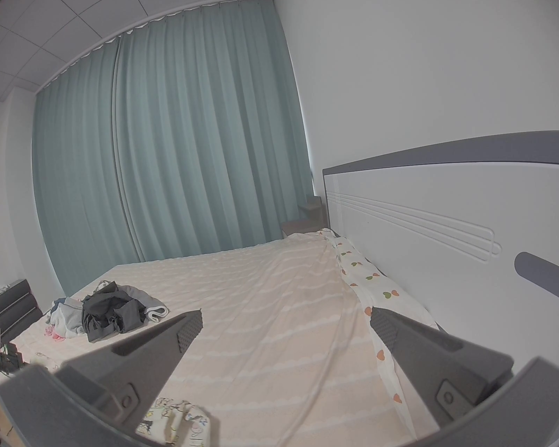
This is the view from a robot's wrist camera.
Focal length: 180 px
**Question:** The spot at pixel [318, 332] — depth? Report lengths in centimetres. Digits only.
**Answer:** 37.5

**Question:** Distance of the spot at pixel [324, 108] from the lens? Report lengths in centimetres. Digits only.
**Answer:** 94.4

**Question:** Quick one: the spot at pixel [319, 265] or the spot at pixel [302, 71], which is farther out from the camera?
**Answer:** spot at pixel [302, 71]

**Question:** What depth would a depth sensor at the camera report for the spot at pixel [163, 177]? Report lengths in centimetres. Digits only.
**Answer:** 139.8

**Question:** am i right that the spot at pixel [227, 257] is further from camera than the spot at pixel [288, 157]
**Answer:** No

